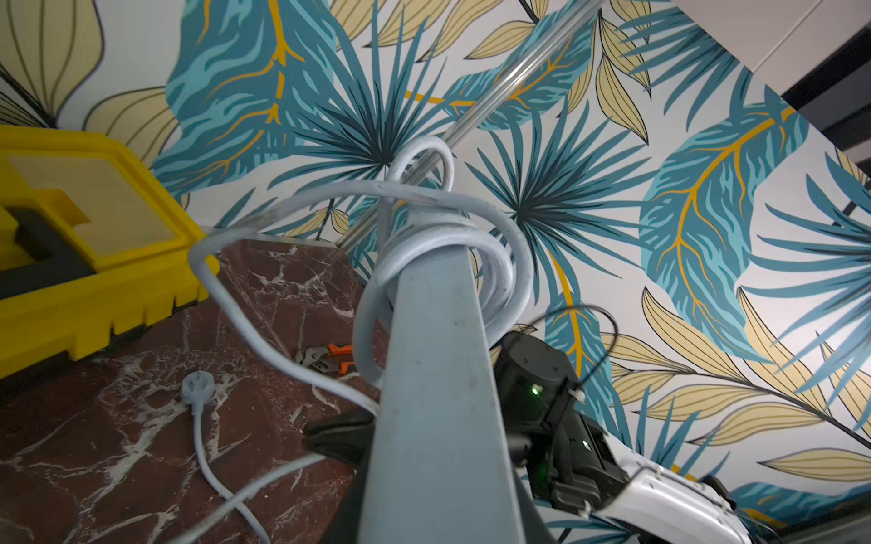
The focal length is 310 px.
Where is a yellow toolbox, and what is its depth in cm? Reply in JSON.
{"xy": [98, 236], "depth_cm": 25.0}
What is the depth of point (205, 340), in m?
0.449
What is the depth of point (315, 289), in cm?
70.6
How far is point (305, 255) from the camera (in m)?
0.748
